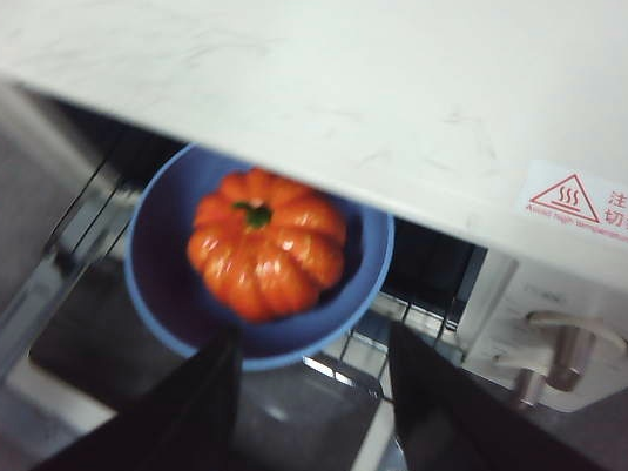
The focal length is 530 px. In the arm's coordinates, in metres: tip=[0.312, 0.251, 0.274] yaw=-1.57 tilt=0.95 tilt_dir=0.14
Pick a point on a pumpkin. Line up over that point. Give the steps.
Pumpkin: pixel (269, 241)
Spot straight below the gripper: (379, 461)
Gap right in the picture ≈ -0.039 m
Gap up in the picture ≈ 0.082 m
Picture right, in the arm's axes = (cos(yaw), sin(yaw)) = (cos(-1.57), sin(-1.57)) = (0.001, -1.000)
Picture up, in the arm's axes = (-sin(yaw), cos(yaw)) = (1.000, 0.001)
Move = gap right * picture right + gap up * picture up = -0.039 * (0.001, -1.000) + 0.082 * (1.000, 0.001) = (0.082, 0.039) m
Target = tip + move = (0.312, 0.251) + (0.082, 0.039) = (0.394, 0.290) m
Length of the move = sqrt(0.082^2 + 0.039^2) = 0.091 m
Lined up before the move (within 0.02 m)? 0.091 >= 0.02, so no
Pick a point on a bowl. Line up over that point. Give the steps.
Bowl: pixel (161, 288)
Spot straight below the gripper: (379, 461)
Gap right in the picture ≈ -0.098 m
Gap up in the picture ≈ 0.070 m
Picture right, in the arm's axes = (cos(yaw), sin(yaw)) = (cos(-1.57), sin(-1.57)) = (0.001, -1.000)
Picture up, in the arm's axes = (-sin(yaw), cos(yaw)) = (1.000, 0.001)
Move = gap right * picture right + gap up * picture up = -0.098 * (0.001, -1.000) + 0.070 * (1.000, 0.001) = (0.070, 0.098) m
Target = tip + move = (0.312, 0.251) + (0.070, 0.098) = (0.382, 0.349) m
Length of the move = sqrt(0.070^2 + 0.098^2) = 0.120 m
Lined up before the move (within 0.02 m)? 0.120 >= 0.02, so no
